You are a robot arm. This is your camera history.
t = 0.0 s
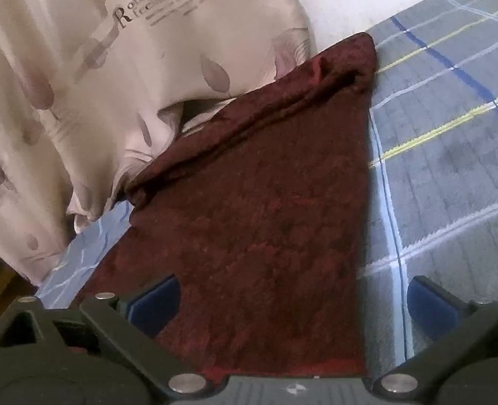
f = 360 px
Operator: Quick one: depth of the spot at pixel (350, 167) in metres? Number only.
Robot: 0.270
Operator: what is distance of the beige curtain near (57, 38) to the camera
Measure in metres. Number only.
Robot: 0.713
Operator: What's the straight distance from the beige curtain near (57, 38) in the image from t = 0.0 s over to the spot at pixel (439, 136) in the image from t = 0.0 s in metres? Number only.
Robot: 0.836
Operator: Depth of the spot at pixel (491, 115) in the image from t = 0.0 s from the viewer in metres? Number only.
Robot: 0.217
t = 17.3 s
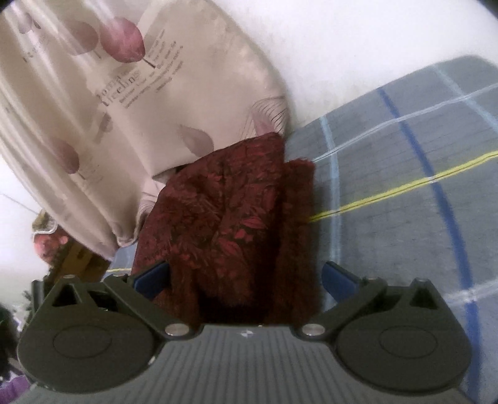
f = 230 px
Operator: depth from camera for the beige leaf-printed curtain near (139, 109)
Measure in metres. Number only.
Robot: 0.401
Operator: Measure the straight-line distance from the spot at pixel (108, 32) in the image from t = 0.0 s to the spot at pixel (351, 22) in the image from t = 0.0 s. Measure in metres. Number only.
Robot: 0.503
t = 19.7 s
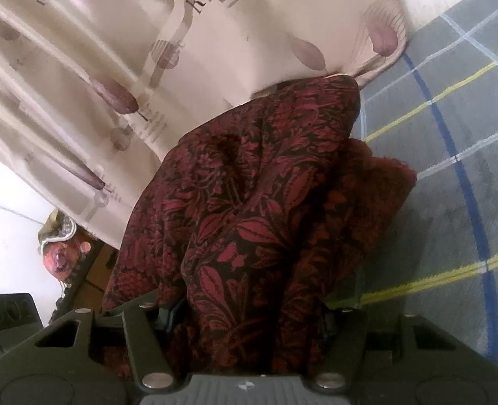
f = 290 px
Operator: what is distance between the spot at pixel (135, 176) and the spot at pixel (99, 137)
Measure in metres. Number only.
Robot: 0.158
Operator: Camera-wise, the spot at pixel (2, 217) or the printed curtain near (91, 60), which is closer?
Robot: printed curtain near (91, 60)
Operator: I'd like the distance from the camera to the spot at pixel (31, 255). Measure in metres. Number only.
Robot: 1.285
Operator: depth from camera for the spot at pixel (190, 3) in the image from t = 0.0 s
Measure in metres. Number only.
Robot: 0.625
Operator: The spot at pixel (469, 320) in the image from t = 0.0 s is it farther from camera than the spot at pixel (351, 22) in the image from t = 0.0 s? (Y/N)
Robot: N
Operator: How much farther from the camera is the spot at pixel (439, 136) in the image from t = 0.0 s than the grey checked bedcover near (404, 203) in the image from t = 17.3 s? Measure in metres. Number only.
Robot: 0.097
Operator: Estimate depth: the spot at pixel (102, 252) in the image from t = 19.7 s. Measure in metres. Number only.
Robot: 1.133
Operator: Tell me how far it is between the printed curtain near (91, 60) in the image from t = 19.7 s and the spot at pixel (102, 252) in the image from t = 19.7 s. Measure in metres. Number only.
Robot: 0.831
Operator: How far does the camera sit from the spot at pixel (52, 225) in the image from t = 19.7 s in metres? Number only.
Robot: 1.124
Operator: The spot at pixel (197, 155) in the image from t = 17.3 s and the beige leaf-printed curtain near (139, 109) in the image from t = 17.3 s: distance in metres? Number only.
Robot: 0.166
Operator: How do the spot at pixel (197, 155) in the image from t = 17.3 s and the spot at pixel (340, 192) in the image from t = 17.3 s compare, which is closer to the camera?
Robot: spot at pixel (340, 192) in the image from t = 17.3 s
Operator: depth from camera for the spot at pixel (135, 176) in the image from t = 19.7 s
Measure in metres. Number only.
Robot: 0.785
